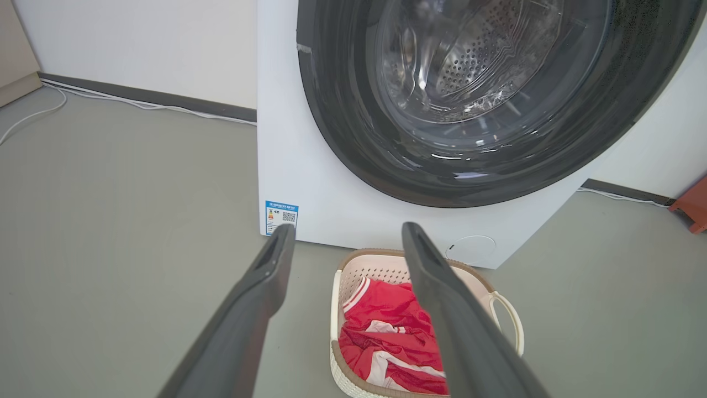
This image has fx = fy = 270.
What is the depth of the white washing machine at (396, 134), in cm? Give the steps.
True size ≈ 63.0 cm
Edge pixels: (257, 134), (623, 134)
Apparent size = 623 - 257 = 366 px
Depth = focal length · true size / apparent size = 270 · 63.0 / 366 = 46.5 cm
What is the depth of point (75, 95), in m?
0.963
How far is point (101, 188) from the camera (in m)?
0.704
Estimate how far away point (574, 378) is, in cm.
64.0
